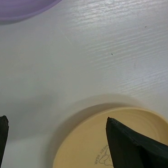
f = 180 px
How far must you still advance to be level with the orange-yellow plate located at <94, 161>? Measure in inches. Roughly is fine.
About 1 inch
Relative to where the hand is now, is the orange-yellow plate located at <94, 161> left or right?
Right
